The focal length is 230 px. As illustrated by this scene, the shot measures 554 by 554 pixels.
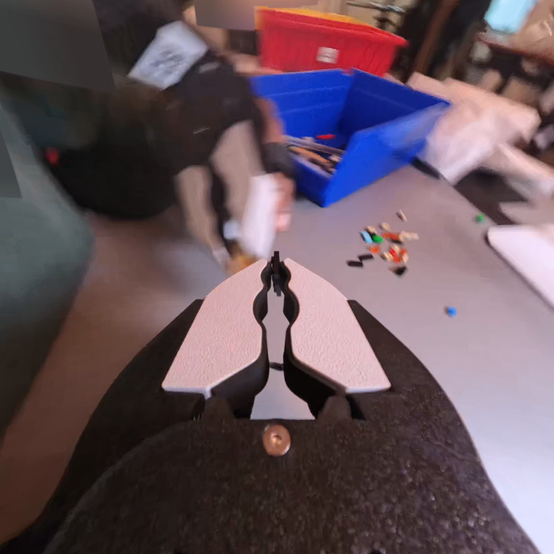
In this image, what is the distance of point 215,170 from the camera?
0.164 meters

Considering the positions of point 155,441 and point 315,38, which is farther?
point 315,38

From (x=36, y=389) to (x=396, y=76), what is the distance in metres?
4.080

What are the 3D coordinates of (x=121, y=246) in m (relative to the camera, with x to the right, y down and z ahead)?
(-0.168, -0.033, 0.250)

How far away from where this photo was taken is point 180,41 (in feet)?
0.487

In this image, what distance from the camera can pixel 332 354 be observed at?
0.239 feet

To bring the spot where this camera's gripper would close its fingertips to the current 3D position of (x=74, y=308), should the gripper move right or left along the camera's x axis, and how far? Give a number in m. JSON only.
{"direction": "left", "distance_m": 0.175}

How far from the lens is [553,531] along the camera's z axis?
0.461 feet

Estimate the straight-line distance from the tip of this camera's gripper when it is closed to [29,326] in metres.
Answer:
0.181

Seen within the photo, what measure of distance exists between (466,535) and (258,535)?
0.111 feet

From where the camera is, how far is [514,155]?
0.427m

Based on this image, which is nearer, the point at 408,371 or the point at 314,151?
the point at 408,371

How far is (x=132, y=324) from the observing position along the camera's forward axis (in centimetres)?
19.9

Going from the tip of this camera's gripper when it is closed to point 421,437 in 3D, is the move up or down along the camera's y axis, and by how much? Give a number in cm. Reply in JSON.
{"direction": "down", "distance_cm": 4.5}

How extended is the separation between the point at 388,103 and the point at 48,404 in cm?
61.6

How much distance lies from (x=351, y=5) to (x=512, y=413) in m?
6.352

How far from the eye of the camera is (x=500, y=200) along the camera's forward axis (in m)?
0.399

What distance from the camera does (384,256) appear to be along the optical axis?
0.277 metres

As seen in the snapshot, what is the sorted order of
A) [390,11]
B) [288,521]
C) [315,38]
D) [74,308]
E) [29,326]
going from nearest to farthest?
[288,521] → [29,326] → [74,308] → [315,38] → [390,11]

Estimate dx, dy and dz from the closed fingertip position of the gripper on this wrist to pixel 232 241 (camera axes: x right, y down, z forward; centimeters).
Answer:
(-3.3, -1.8, 2.8)

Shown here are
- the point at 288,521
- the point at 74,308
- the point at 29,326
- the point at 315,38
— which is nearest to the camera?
the point at 288,521

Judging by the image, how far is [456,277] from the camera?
27.1cm

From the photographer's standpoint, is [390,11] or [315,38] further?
[390,11]

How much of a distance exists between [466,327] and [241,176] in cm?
25.1

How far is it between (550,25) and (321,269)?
2.611 m

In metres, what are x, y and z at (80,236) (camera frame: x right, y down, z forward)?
(-0.187, -0.038, 0.221)

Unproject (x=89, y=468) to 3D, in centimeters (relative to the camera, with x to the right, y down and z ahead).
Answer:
(-3.9, 4.0, 4.9)
